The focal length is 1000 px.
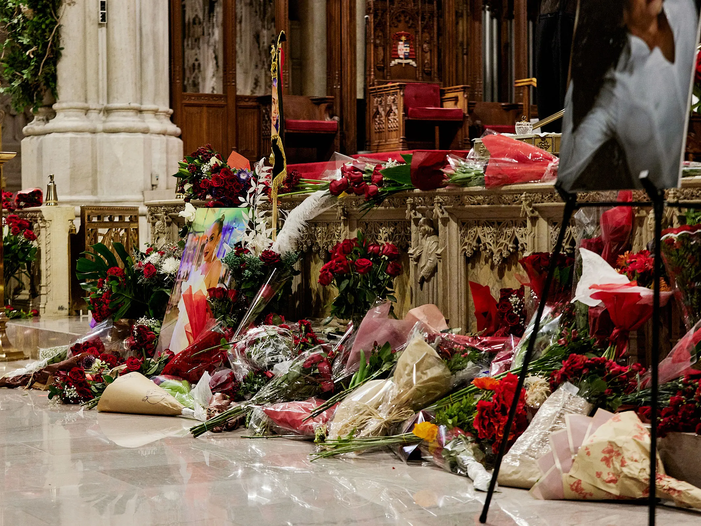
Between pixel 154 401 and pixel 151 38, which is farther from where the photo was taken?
pixel 151 38

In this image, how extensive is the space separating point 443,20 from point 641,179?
9.73 meters

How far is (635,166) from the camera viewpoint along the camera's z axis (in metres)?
2.62

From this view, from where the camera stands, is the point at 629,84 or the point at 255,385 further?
the point at 255,385

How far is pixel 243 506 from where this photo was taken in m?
3.11

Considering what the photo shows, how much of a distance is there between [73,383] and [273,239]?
1.31 metres

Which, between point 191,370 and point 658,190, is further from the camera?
point 191,370

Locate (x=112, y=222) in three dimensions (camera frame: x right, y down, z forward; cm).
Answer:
(-189, -32, 799)

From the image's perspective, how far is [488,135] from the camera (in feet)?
14.8

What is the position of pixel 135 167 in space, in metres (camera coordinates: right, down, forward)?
(-1.97, -0.88, 9.19)

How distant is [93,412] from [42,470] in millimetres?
1297

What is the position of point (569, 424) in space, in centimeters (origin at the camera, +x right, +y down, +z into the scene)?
(70, 52, 322)

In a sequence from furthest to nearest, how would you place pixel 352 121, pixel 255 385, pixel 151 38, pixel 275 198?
1. pixel 352 121
2. pixel 151 38
3. pixel 275 198
4. pixel 255 385

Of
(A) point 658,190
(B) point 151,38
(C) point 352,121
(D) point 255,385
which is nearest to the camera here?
(A) point 658,190

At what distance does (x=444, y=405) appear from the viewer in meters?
3.83

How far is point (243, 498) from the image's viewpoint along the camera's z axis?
3212 millimetres

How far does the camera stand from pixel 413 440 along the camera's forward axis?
3796 millimetres

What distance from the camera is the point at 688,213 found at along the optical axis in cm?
349

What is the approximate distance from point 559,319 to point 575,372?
0.45 meters

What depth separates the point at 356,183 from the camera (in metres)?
5.04

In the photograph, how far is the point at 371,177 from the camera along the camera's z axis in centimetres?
511

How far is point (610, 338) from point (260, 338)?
1.83 metres

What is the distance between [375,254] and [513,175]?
2.86 feet
